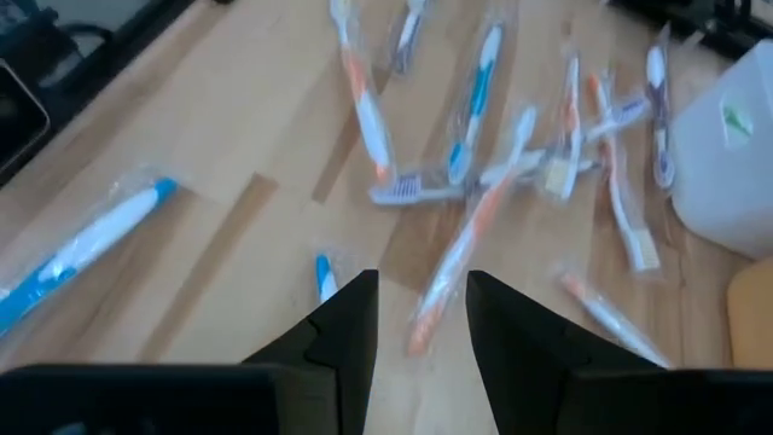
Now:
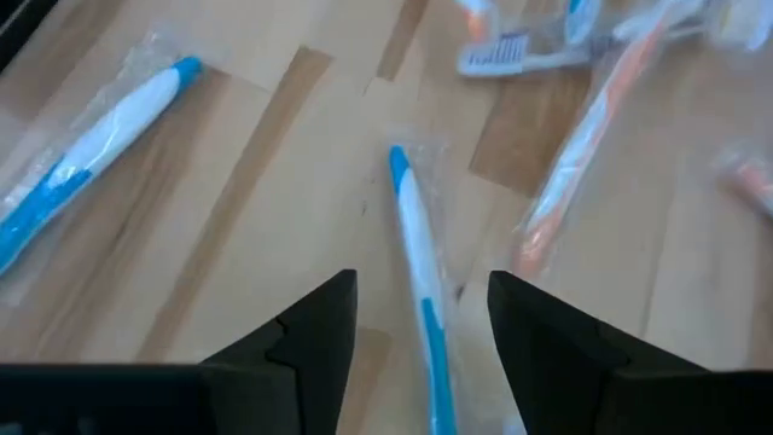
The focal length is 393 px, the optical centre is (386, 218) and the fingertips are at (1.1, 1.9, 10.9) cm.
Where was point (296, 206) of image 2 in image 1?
[241, 297]
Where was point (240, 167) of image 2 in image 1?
[199, 265]
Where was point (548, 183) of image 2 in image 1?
[433, 283]
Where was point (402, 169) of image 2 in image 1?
[325, 271]
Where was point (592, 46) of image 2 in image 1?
[465, 186]
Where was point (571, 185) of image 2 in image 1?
[449, 286]
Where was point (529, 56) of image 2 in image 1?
[423, 190]
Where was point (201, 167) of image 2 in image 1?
[167, 265]
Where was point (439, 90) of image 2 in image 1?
[357, 212]
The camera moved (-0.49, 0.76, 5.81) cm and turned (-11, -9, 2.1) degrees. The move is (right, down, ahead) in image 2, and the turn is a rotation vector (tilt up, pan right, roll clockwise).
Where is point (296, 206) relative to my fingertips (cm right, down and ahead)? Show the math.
In image 1: (241, 297)
Lens distortion: small, but the parallax is too slight for a reliable depth
Depth by eye ≈ 15.2 cm
Right of the camera = (x - centre x) * depth / focal length = (296 - 386) * 15.2 / 393 = -3.5 cm
Down from the camera = (y - centre y) * depth / focal length = (206 - 218) * 15.2 / 393 = -0.5 cm
Offset = (right, down, depth) - fingertips = (-3.5, -0.5, 15.2) - (1.1, 1.9, 10.9) = (-4.6, -2.4, 4.3) cm
Between the fingers? no
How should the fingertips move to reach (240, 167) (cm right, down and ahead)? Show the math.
In image 1: (199, 265)
Lens distortion: small
With the camera's turn undone = (199, 265) rotated by (11, 9, -2.1) degrees = (271, 194)
Shift in x = 271 - 240 = 31 px
Pixels from centre = 271 - 386 = -115 px
Depth = (focal length * move right - pixels from centre * move ahead) / shift = (393 * (-0.49) - (-115) * 5.81) / 31 = (-192.57 - (-668.15)) / 31 = 475.58 / 31 = 15.3 cm
Right of the camera = (x - centre x) * depth / focal length = (240 - 386) * 15.3 / 393 = -5.7 cm
Down from the camera = (y - centre y) * depth / focal length = (167 - 218) * 15.3 / 393 = -2.0 cm
Offset = (right, down, depth) - fingertips = (-5.7, -2.0, 15.3) - (1.1, 1.9, 10.9) = (-6.8, -3.9, 4.4) cm
Between the fingers? no
